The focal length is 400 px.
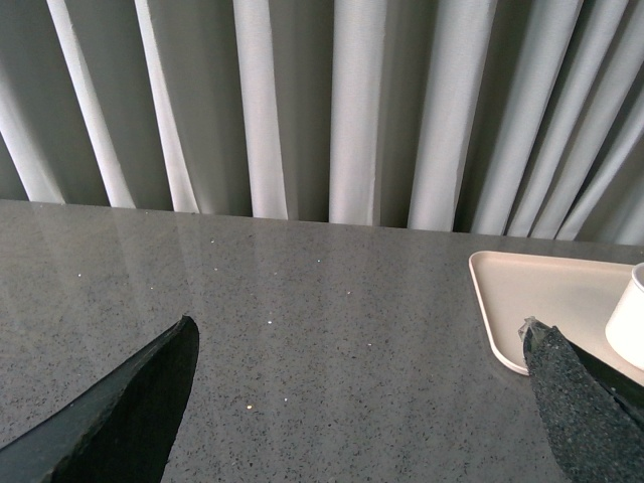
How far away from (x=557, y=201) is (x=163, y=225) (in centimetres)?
61.7

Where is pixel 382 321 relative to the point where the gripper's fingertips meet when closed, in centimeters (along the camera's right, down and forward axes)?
(6.2, 6.4, 36.1)

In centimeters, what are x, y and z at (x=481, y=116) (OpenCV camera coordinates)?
(23.1, -18.9, 57.5)

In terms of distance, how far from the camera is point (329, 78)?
0.573m

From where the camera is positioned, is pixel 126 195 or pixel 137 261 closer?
pixel 137 261

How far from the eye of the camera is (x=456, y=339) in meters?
0.438

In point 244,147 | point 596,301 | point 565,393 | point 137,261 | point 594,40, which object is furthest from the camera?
point 244,147

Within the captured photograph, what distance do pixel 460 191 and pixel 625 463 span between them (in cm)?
61.5

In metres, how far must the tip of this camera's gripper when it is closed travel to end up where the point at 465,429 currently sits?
0.303

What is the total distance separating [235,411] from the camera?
35.6 cm

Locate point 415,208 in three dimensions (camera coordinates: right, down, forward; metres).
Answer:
(0.154, -0.063, 0.655)

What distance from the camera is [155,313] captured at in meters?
0.467

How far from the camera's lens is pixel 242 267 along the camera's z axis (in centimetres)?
55.3

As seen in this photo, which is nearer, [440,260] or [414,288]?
[414,288]

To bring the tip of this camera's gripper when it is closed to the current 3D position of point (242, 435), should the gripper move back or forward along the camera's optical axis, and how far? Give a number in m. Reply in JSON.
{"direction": "forward", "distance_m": 0.235}

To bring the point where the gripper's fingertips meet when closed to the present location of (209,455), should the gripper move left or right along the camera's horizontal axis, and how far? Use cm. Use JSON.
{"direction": "left", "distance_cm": 9.8}

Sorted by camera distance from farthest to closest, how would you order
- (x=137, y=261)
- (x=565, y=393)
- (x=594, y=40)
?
(x=137, y=261), (x=594, y=40), (x=565, y=393)

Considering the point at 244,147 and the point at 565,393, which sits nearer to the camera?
the point at 565,393

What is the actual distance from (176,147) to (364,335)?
40.0cm

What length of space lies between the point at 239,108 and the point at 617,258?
60.9 centimetres

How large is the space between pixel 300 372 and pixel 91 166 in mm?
557

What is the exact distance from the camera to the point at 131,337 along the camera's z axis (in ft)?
1.421

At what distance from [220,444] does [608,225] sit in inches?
26.32

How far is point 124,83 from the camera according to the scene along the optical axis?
0.595 metres

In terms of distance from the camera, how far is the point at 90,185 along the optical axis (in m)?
0.725

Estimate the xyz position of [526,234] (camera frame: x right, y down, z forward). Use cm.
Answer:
(33.2, -2.0, 64.3)

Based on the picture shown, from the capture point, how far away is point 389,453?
326 mm
